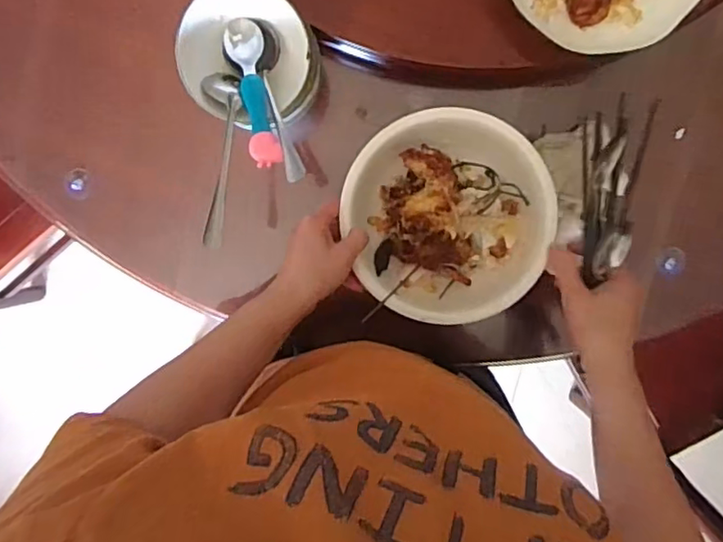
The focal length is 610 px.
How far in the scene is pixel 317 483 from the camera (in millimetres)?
313

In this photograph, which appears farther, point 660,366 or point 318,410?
point 660,366

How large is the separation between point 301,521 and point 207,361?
22.7cm

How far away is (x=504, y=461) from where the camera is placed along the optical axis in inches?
15.07

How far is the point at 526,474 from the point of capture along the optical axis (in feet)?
1.211

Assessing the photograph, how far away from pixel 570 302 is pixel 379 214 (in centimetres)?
20.2

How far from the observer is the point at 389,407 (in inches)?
16.57

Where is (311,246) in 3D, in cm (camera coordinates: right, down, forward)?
(-4.5, -2.2, 54.0)

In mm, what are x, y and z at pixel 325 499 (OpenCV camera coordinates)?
(-18, 115, 305)

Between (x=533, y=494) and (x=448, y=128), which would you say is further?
(x=448, y=128)

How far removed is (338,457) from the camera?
0.335 m

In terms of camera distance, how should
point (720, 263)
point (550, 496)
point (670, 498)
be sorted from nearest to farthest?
1. point (550, 496)
2. point (670, 498)
3. point (720, 263)

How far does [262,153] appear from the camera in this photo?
50.4 cm

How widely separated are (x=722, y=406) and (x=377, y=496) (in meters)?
0.946

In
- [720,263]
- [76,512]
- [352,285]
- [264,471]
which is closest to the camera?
[76,512]

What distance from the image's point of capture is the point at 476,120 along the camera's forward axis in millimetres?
582

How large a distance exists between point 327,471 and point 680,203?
530 mm

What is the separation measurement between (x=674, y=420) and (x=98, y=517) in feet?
3.377

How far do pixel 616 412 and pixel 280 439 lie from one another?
308 mm

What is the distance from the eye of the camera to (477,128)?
0.583 meters

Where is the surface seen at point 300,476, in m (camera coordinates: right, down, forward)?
(-0.032, 0.107, 0.316)

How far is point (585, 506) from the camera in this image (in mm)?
353

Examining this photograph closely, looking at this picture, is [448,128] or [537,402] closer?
[448,128]
